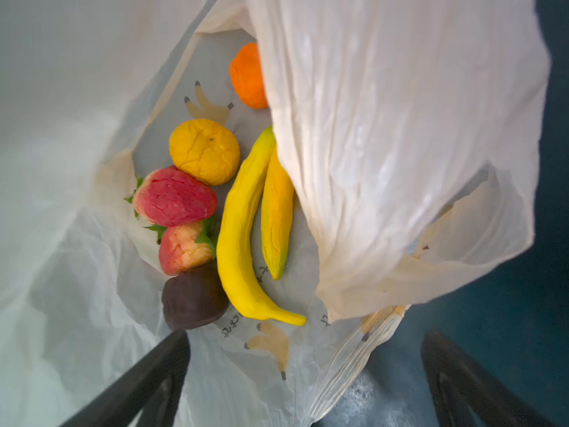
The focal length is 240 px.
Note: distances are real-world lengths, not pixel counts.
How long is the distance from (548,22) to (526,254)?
0.17 meters

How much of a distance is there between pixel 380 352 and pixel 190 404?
0.20 m

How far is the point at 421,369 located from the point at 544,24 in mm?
267

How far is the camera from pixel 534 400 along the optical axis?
148 mm

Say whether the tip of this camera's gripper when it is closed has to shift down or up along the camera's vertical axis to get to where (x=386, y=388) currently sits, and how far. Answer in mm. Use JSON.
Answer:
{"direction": "down", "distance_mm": 82}

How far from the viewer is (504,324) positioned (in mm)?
159

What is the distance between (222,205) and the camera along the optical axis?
10.55 inches

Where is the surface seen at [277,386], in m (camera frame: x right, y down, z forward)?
(-0.005, 0.148, 0.224)

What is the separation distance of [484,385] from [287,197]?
0.594 feet

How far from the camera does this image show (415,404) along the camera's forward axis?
178mm

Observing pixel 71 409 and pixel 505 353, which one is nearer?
pixel 505 353

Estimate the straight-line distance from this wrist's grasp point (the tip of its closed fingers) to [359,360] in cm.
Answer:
13.5

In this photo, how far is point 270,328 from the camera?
0.778 feet

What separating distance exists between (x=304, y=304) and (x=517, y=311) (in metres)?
0.16

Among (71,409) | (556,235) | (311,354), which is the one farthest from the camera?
(71,409)

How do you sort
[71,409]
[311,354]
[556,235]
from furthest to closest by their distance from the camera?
[71,409] > [311,354] > [556,235]

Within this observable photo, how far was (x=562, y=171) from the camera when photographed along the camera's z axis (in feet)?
0.50

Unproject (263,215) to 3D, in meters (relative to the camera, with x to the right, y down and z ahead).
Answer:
(-0.018, 0.001, 0.226)

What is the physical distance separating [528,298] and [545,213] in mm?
57

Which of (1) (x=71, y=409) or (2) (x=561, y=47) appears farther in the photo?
(1) (x=71, y=409)

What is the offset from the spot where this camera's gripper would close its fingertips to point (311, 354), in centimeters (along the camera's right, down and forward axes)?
(1.9, 7.0, 12.0)

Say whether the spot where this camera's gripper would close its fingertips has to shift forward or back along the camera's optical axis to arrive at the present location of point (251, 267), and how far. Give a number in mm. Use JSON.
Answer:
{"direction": "forward", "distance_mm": 148}

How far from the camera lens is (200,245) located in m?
0.25

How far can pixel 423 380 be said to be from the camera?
6.99 inches

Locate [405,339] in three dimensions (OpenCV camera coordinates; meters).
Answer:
(0.097, 0.094, 0.186)

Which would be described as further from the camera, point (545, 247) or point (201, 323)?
point (201, 323)

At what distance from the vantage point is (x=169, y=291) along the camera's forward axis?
0.24 meters
